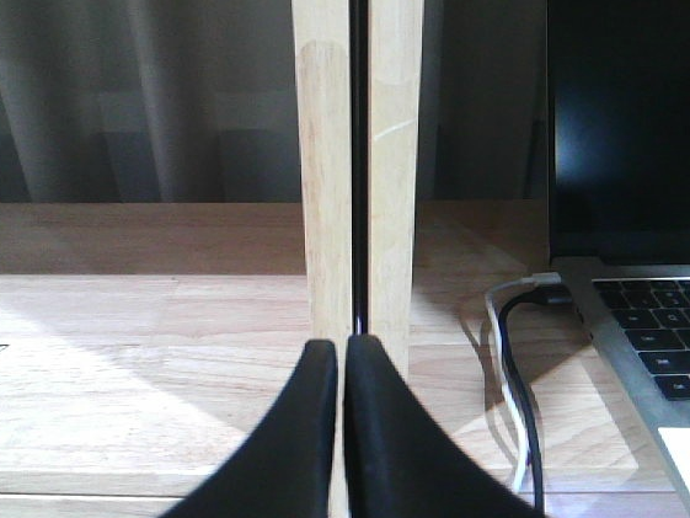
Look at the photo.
Point 577,85 lies at roughly 42.0 centimeters from the camera.
Checking point 640,505 against point 678,311, the farther from the camera turns out to be point 678,311.
Point 689,366 and point 683,38 differ in depth, and the closer of them is point 689,366.
For point 668,7 versus point 480,430, the deeper object is point 668,7.
Point 689,366 and point 668,7 sit about 24.1 centimeters from each other.
The Euclidean distance from point 683,38 to point 480,430 measures 30.2 centimeters.
